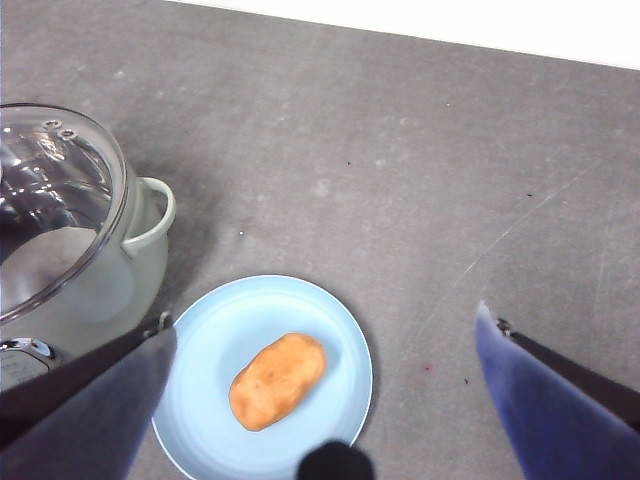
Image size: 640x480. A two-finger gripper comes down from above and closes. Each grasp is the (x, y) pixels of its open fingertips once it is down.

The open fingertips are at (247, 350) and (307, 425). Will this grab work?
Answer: Yes

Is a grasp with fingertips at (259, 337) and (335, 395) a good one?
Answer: Yes

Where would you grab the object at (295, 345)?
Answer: [[252, 354], [310, 412]]

